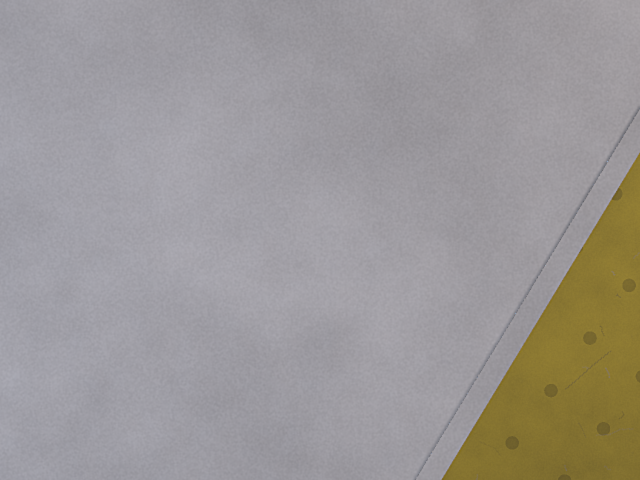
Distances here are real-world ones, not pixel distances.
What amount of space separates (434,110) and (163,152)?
0.244 feet

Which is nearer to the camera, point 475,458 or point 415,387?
point 415,387

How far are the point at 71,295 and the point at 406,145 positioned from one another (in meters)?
0.10

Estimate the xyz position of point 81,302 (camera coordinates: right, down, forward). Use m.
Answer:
(-0.065, 0.017, 0.471)

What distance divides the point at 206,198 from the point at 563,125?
99 millimetres

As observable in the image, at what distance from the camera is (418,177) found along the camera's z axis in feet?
1.54

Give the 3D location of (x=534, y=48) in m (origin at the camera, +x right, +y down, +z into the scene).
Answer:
(0.058, -0.052, 0.467)

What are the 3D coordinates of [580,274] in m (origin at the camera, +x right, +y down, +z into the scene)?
(0.158, 0.021, 1.047)

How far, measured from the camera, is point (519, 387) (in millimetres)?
1051

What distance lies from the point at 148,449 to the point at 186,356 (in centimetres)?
2.8

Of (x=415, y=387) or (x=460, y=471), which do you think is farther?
(x=460, y=471)

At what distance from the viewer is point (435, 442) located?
47.3 cm

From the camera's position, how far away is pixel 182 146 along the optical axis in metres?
0.47

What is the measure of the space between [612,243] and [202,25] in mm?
619

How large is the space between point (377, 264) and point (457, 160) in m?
0.04

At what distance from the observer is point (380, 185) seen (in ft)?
1.54

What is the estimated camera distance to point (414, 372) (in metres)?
0.47

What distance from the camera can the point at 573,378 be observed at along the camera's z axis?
105.1cm

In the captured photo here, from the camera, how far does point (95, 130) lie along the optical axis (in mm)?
468

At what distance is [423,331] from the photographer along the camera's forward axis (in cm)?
47.1

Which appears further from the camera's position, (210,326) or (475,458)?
(475,458)
